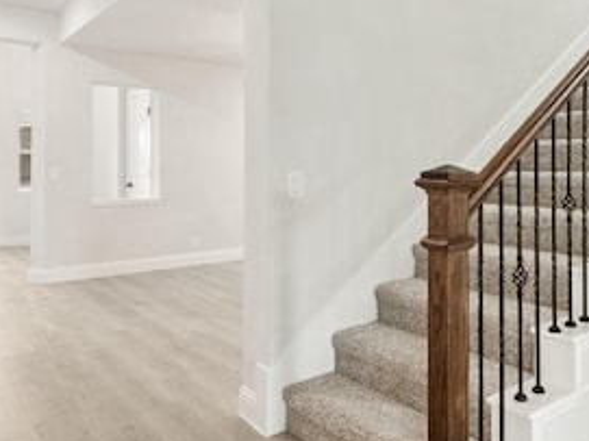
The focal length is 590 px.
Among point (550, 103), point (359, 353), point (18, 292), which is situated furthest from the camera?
point (18, 292)

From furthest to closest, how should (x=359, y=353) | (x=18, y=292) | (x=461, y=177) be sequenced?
(x=18, y=292) → (x=359, y=353) → (x=461, y=177)

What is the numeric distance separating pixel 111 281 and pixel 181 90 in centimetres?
248

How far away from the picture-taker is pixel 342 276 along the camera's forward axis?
313cm

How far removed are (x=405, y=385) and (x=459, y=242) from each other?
105cm

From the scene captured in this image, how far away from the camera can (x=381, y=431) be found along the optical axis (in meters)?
2.44

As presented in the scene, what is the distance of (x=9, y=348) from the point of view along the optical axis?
186 inches

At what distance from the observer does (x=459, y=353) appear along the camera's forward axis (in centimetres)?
186

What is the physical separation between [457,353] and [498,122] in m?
2.31

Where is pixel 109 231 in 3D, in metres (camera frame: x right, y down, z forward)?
(-2.02, 0.08, 7.58)

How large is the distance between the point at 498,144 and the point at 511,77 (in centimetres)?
49

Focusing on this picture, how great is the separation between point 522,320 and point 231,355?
2.38 meters

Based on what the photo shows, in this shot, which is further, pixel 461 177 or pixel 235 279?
pixel 235 279

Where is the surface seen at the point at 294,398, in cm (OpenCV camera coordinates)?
(4, 82, 290)

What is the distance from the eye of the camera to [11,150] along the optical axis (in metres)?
10.5

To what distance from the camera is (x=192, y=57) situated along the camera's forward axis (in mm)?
7807

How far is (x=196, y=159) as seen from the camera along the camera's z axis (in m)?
8.07

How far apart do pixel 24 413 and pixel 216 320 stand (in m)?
1.84

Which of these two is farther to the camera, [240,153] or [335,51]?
[240,153]

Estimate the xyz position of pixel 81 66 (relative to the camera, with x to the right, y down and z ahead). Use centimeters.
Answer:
(-229, -178, 725)

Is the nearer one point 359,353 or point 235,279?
point 359,353

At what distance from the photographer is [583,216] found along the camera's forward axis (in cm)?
266

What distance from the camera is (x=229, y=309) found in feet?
18.2
